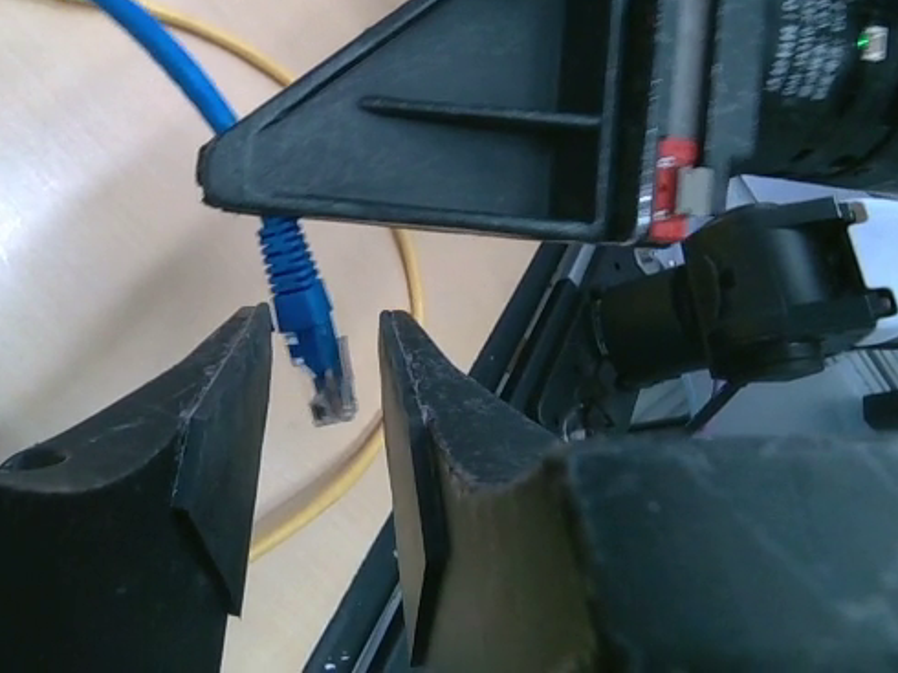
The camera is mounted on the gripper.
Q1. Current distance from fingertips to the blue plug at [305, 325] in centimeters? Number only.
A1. 0.5

